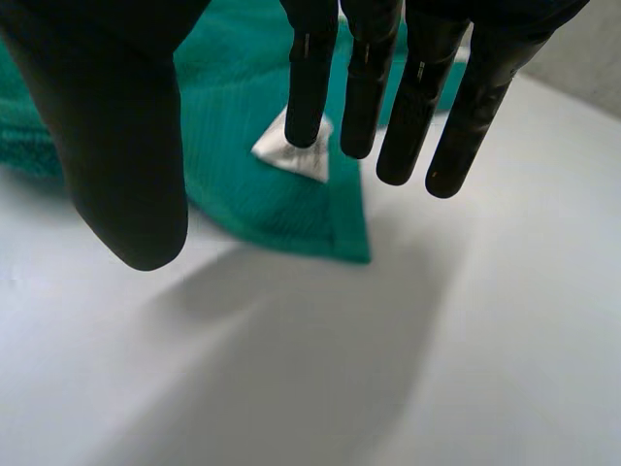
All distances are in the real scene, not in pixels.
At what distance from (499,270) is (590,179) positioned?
18.4cm

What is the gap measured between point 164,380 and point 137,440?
0.73 inches

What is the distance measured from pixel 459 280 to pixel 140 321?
5.58 inches

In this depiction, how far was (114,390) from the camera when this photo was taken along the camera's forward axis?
0.121m

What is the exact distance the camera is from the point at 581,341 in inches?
6.84

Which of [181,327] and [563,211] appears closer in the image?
[181,327]

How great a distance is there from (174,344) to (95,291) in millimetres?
36

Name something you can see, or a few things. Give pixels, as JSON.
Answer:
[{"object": "white label", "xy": [296, 156]}]

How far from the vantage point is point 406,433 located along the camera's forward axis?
13.0cm

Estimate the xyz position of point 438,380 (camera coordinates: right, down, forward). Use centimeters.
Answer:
(5.0, 5.7, 14.5)

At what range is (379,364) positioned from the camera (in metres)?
0.145

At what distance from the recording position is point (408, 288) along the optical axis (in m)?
0.173

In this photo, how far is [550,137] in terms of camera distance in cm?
36.5

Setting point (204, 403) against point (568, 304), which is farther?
point (568, 304)

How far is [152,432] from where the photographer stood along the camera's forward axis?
116 mm

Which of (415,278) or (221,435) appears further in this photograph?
(415,278)

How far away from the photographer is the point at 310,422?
0.127m

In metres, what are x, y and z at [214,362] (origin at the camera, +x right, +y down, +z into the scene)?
(-0.032, 0.046, 0.133)
